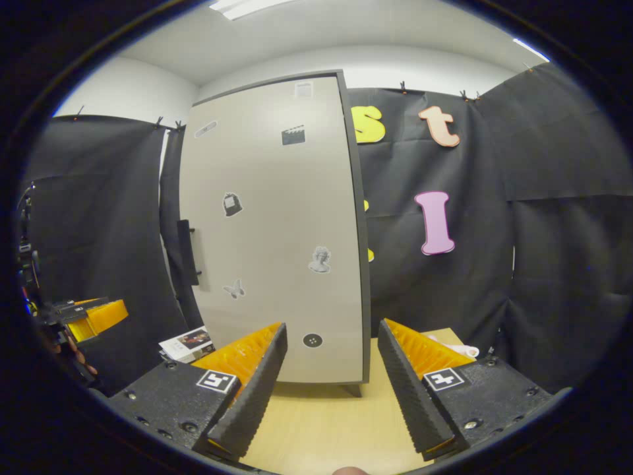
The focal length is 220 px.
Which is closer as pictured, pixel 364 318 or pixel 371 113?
pixel 364 318

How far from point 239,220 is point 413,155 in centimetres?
81.0

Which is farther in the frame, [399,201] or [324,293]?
[399,201]

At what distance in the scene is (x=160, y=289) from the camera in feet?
3.129

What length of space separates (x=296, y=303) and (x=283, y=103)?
43.8 cm

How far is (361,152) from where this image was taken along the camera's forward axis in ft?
2.843

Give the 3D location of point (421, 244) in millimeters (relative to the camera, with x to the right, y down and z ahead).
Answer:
(430, 30, 788)

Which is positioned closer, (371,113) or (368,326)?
(368,326)

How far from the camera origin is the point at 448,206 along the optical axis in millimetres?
760

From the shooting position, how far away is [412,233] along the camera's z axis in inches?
31.49

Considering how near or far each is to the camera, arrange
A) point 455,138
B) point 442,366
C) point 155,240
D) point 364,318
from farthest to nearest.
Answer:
1. point 155,240
2. point 455,138
3. point 364,318
4. point 442,366

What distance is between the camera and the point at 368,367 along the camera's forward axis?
35.3 centimetres

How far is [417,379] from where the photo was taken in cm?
6.8

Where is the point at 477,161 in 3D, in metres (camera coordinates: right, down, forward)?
(0.745, -0.412, 0.710)

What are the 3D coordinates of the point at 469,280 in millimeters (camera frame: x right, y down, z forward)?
(670, 209, 727)

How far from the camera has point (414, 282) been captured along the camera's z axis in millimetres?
789

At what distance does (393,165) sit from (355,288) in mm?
722

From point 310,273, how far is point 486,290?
0.882m

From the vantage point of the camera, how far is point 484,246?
0.707m

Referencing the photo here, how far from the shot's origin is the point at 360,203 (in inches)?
12.89

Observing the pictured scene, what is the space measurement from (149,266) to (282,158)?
1.138 m

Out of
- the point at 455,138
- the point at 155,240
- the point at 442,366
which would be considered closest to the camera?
the point at 442,366

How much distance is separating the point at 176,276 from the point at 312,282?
1.074 metres
